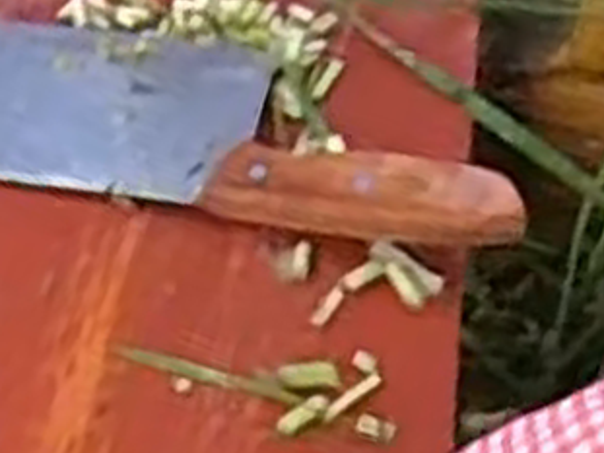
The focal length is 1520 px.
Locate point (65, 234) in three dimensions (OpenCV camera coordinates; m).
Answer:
(-0.089, 0.003, 0.568)

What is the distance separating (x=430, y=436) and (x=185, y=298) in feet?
0.332

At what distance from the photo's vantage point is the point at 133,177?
1.912 feet

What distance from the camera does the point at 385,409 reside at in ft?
1.704

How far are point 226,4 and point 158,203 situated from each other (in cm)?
10.9

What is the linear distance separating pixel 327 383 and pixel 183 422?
0.051 metres

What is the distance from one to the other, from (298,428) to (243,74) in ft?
0.538

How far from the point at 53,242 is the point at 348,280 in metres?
0.111

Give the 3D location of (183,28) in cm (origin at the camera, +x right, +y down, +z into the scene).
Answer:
(-5.0, -8.3, 63.4)

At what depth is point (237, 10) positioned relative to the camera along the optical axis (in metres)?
0.638

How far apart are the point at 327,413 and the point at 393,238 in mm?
75

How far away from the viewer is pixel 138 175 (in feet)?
1.912

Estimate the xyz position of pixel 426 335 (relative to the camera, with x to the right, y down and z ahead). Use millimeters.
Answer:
(44, 39, 545)

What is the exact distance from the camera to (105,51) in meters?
0.623

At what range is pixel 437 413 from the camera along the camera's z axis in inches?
20.56

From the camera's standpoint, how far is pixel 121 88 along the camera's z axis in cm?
60.7

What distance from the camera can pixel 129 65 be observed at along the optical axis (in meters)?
0.616

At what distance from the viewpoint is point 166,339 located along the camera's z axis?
535 millimetres
